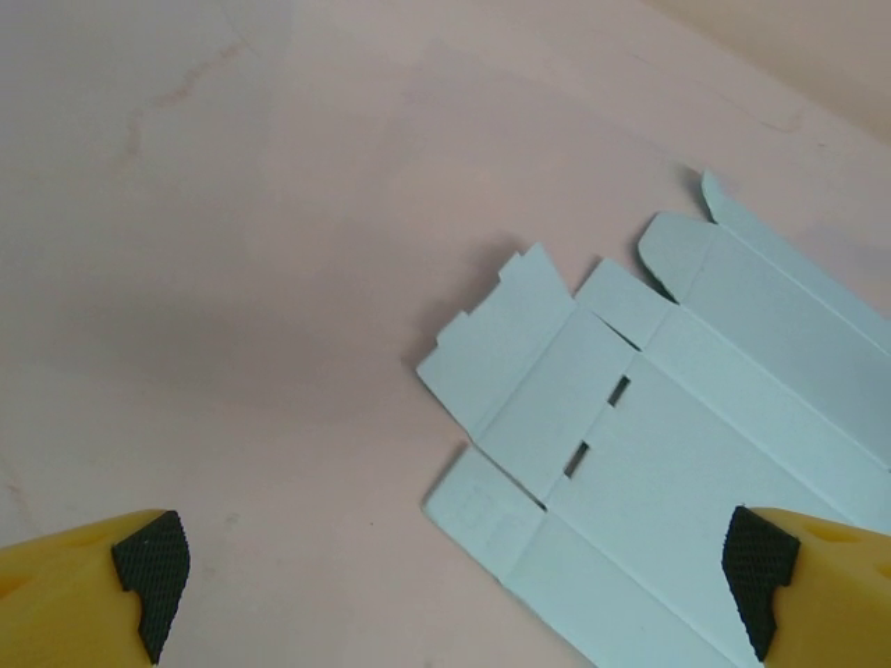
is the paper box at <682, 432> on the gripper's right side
Yes
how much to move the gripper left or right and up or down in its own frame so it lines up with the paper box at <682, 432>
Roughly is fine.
Right 12cm and down 10cm
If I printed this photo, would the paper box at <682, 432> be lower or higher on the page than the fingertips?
Higher
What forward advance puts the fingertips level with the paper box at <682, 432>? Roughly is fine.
Roughly 17cm
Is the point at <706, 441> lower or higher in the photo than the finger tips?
Higher
